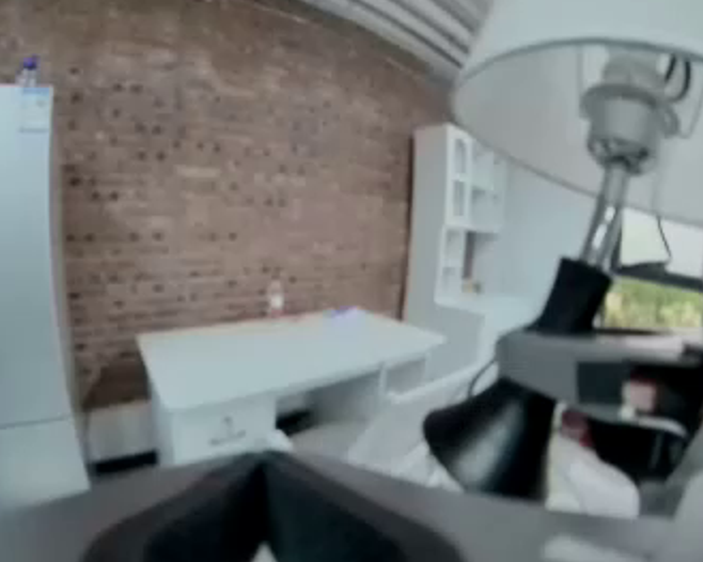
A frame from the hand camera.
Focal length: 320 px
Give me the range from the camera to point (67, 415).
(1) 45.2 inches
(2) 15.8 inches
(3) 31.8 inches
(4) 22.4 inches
4
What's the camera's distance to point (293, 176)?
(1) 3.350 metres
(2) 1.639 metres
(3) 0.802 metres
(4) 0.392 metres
2
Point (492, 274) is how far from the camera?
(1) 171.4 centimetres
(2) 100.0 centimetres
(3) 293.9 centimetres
3
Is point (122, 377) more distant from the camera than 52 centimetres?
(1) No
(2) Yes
2
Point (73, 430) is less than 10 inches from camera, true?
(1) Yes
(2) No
2
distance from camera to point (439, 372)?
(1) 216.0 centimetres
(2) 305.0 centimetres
1
